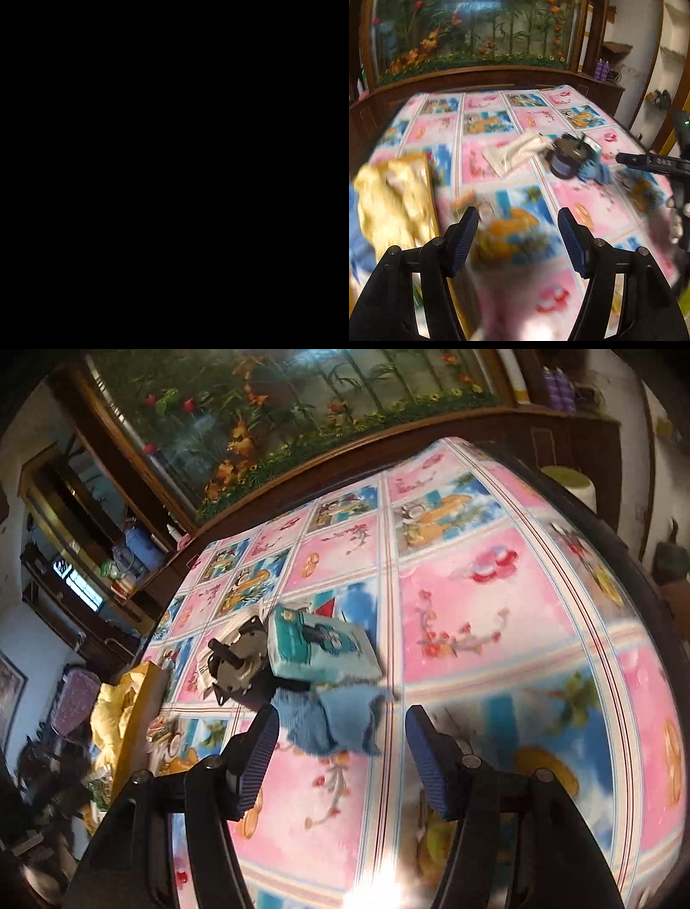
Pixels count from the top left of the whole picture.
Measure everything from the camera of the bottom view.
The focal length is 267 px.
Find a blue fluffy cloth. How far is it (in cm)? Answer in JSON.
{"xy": [331, 724], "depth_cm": 16.5}
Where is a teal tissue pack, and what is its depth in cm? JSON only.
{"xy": [318, 646], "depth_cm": 17.0}
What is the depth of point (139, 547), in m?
1.316
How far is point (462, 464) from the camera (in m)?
0.295
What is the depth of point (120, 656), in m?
2.756
